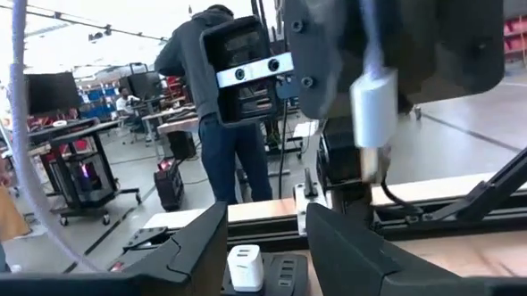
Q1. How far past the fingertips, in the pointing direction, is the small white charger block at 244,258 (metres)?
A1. 0.165 metres.

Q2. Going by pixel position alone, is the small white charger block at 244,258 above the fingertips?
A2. No.

